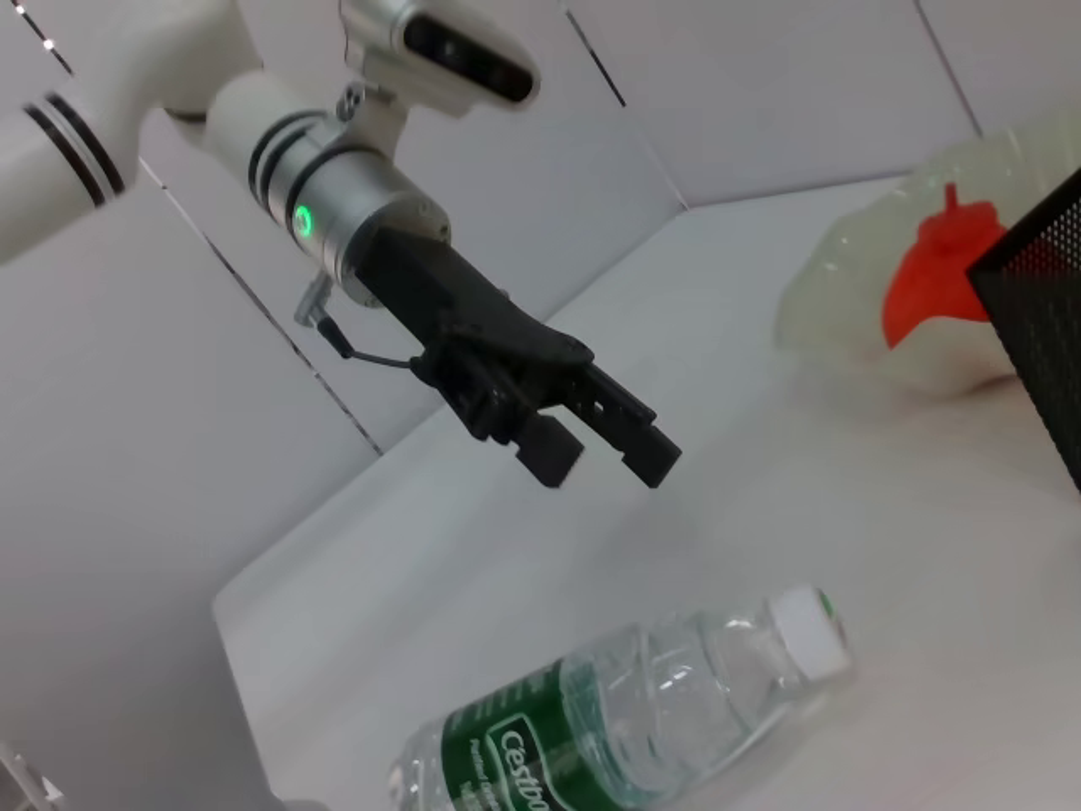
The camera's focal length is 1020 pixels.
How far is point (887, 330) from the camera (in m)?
0.50
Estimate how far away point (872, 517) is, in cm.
44.7
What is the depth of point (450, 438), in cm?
88.5
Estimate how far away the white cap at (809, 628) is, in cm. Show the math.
Physical span: about 3.1 cm
Edge pixels: (790, 590), (832, 674)
Span in the image = sqrt((832 - 790)^2 + (674 - 590)^2) = 94 px
Distance from the camera = focal length * physical span / span in the image = 1020 * 3.1 / 94 = 33.6 cm
